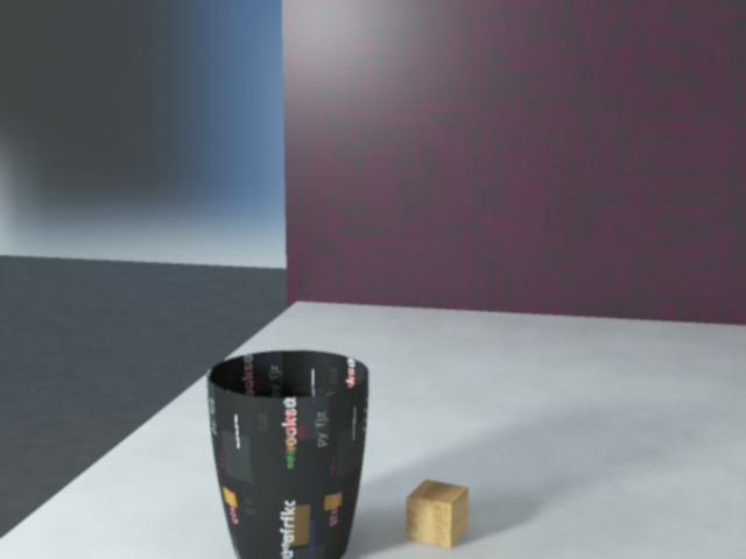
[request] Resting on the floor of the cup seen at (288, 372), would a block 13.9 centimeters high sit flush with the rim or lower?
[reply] no
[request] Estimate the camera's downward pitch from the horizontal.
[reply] around 12°
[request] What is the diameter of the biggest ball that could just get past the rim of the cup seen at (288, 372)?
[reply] around 8.3 centimeters
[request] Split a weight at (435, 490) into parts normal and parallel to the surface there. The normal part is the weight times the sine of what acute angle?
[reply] around 90°
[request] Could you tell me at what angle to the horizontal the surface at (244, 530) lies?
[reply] around 79°
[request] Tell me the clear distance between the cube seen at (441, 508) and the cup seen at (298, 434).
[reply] around 2.7 centimeters
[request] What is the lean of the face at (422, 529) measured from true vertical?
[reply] around 0°
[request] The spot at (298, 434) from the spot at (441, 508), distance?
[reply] around 10.2 centimeters
